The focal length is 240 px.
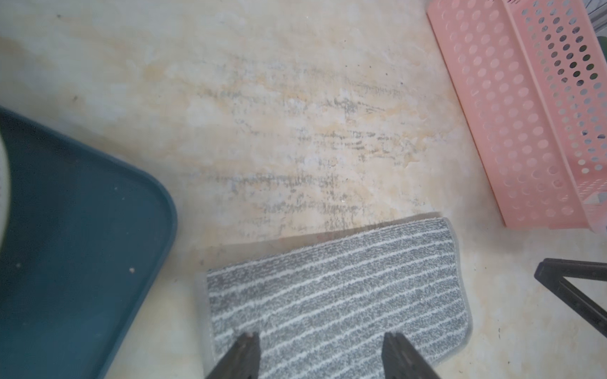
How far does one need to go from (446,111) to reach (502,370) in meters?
0.293

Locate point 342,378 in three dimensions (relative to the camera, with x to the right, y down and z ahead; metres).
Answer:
(0.031, 0.140, 0.180)

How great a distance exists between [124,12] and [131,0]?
1.2 cm

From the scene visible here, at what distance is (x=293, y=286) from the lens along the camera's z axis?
0.601 feet

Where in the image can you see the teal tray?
[77, 237]

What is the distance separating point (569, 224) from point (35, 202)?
443 mm

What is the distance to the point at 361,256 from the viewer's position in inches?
8.28

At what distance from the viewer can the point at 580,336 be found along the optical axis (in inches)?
12.72

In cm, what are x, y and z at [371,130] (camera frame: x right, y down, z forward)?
(7.3, -5.8, 25.2)

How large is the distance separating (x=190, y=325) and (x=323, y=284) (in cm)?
9.8

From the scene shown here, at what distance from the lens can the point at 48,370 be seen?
0.127 m

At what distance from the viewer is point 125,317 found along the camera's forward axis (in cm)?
14.3

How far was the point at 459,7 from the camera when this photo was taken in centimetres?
29.8

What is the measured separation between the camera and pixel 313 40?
25.0 cm

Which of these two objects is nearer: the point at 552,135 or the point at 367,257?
the point at 367,257

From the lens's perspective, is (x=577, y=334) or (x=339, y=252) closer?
(x=339, y=252)

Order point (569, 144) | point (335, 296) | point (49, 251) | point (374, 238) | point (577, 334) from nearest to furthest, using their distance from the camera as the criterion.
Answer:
point (49, 251), point (335, 296), point (374, 238), point (577, 334), point (569, 144)

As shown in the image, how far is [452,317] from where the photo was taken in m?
0.236
